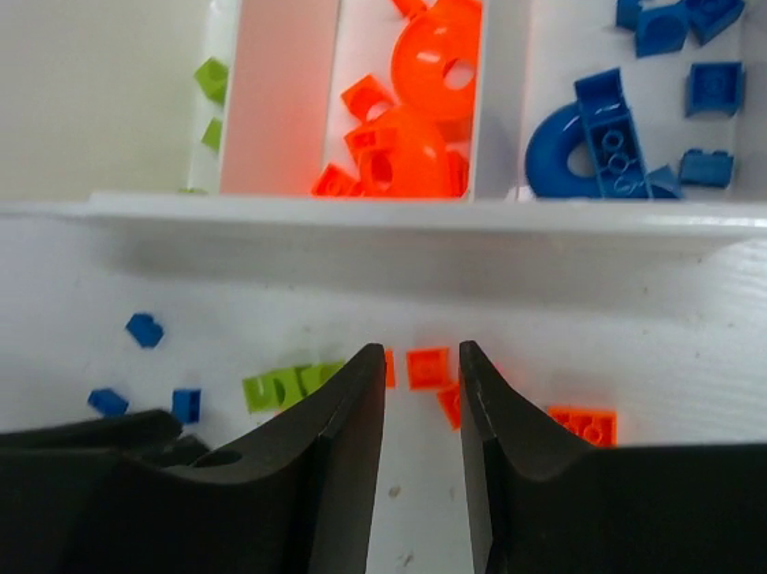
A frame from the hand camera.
[request] In which horizontal direction in the image should the gripper be moved to line up with the blue lego at (712, 3)?
[reply] right
[request] Locate the blue lego at (712, 3) first; is the green lego at (211, 75) on its left or right side in the image?
[reply] left
